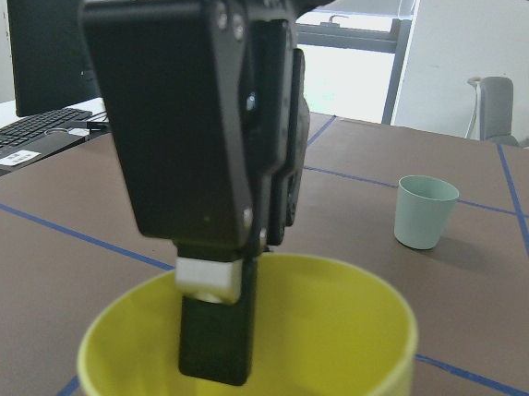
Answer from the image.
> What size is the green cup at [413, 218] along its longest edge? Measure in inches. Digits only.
4.0
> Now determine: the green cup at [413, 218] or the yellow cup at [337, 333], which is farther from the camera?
green cup
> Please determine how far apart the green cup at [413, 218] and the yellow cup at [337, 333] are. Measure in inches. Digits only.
18.2
